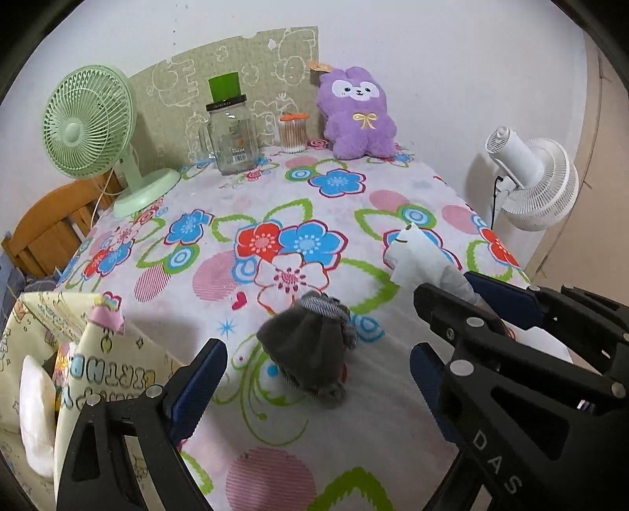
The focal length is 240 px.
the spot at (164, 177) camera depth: 399 mm
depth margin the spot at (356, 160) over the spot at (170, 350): 223 mm
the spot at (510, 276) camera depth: 194 mm
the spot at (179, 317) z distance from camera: 192 mm
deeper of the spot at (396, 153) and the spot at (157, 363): the spot at (396, 153)
